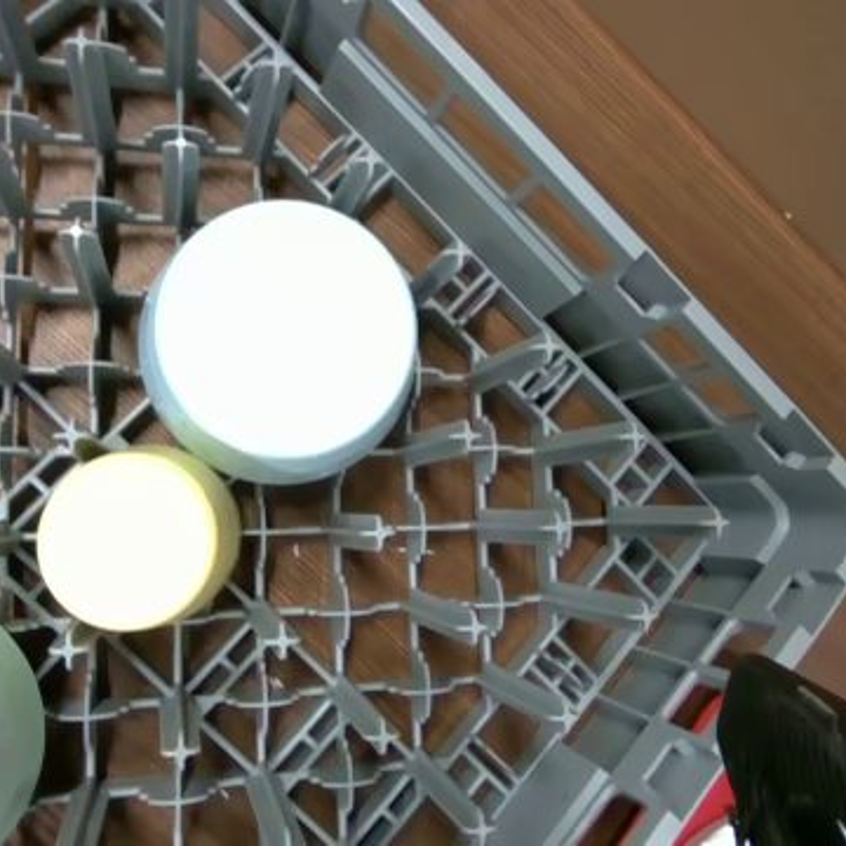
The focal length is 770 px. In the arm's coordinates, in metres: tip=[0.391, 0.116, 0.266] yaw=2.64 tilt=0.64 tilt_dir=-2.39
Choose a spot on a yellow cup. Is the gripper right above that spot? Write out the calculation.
Yellow cup: pixel (142, 541)
Going straight down, the gripper lands at: (224, 579)
Gap right in the image ~ -0.032 m
Gap up in the image ~ 0.018 m
Image right, in the arm's axes = (cos(yaw), sin(yaw)) = (cos(2.64), sin(2.64)) = (-0.877, 0.481)
Image up, in the arm's axes = (-sin(yaw), cos(yaw)) = (-0.481, -0.877)
Move = gap right * image right + gap up * image up = -0.032 * (-0.877, 0.481) + 0.018 * (-0.481, -0.877) = (0.019, -0.031) m
New position = tip + move = (0.391, 0.116) + (0.019, -0.031) = (0.410, 0.085) m
Length of the move = sqrt(0.019**2 + (-0.031)**2) = 0.036 m
Lined up (within 0.02 m)? 0.036 >= 0.02, so no
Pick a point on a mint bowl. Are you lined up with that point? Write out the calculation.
Mint bowl: pixel (280, 337)
Going straight down, the gripper lands at: (224, 579)
Gap right in the image ~ 0.013 m
Gap up in the image ~ 0.093 m
Image right, in the arm's axes = (cos(yaw), sin(yaw)) = (cos(2.64), sin(2.64)) = (-0.877, 0.481)
Image up, in the arm's axes = (-sin(yaw), cos(yaw)) = (-0.481, -0.877)
Move = gap right * image right + gap up * image up = 0.013 * (-0.877, 0.481) + 0.093 * (-0.481, -0.877) = (-0.056, -0.075) m
New position = tip + move = (0.391, 0.116) + (-0.056, -0.075) = (0.335, 0.041) m
Length of the move = sqrt((-0.056)**2 + (-0.075)**2) = 0.094 m
Lined up (within 0.02 m)? 0.094 >= 0.02, so no
